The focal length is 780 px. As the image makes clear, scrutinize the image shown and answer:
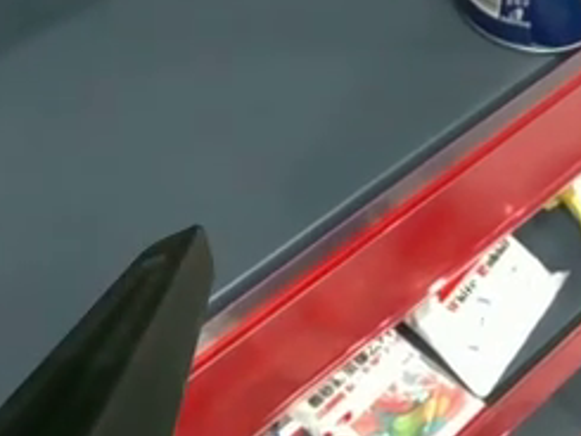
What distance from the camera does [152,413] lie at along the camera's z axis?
0.10 metres

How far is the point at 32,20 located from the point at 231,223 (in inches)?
4.92

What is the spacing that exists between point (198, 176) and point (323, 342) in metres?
0.07

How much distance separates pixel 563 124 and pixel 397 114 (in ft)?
0.20

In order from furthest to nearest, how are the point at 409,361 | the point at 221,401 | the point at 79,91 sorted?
1. the point at 409,361
2. the point at 79,91
3. the point at 221,401

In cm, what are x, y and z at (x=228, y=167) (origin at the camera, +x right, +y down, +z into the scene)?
(-1.9, -1.6, 27.0)

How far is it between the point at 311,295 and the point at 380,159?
5.1cm

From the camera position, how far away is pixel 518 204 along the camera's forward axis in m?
0.28

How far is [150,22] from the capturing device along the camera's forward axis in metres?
0.31

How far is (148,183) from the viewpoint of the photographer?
0.27m

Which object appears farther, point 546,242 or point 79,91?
point 546,242

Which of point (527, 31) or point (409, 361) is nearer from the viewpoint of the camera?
point (527, 31)

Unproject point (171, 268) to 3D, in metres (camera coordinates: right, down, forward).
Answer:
(-0.016, 0.008, 0.117)

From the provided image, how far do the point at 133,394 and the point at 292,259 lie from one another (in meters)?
0.15

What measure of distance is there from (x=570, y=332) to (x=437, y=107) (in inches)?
17.44

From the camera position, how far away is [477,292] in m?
0.64

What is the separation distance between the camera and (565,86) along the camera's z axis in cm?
27.1

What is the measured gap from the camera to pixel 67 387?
9.5 centimetres

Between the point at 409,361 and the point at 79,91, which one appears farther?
the point at 409,361

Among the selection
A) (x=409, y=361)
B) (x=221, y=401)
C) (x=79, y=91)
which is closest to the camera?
(x=221, y=401)

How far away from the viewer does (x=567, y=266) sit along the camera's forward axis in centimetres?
67.0

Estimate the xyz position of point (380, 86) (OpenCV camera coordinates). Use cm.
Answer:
(3.3, -4.6, 27.9)

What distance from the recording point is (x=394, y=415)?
0.60 meters
